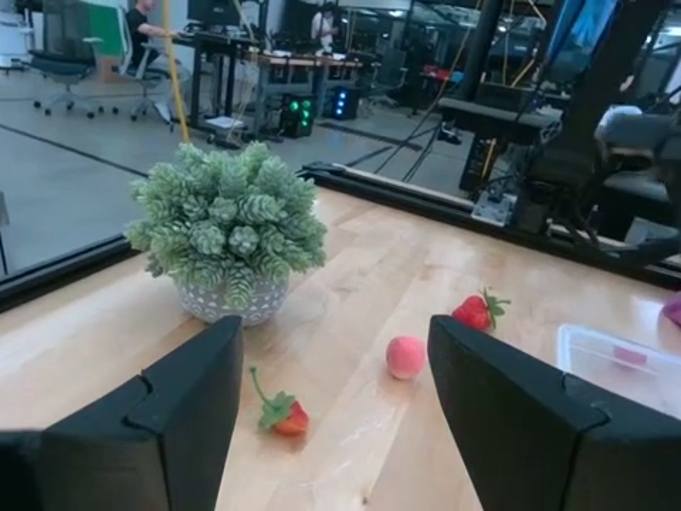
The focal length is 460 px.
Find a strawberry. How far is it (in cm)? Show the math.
Position in the image: (284, 418)
Edge pixels: (259, 425), (283, 393)
Apparent size = √((283 − 259)² + (425 − 393)²) = 40 px
Actual size ≈ 2.4 cm
Distance from the camera = focal length × actual size ÷ apparent size = 460 × 2.4 ÷ 40 = 27.6 cm
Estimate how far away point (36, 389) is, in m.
0.290
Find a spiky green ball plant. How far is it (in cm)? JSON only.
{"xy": [230, 232], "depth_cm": 32.3}
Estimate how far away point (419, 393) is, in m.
0.342
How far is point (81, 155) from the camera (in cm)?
322.1
